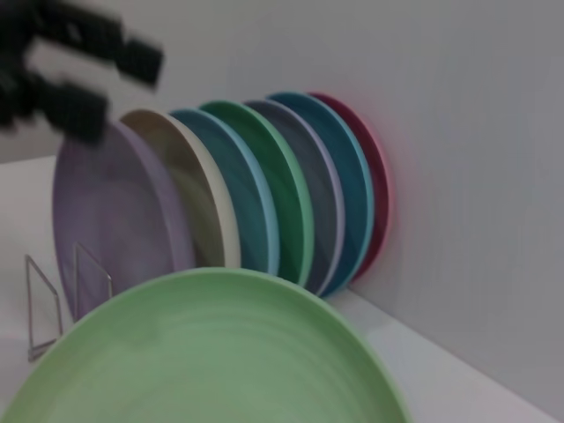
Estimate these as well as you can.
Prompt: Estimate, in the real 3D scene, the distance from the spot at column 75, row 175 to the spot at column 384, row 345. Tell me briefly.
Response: It's about 12 inches.

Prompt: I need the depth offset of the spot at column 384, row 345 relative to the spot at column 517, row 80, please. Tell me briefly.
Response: That's about 4 inches.

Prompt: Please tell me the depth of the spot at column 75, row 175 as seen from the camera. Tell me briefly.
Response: 17 inches.

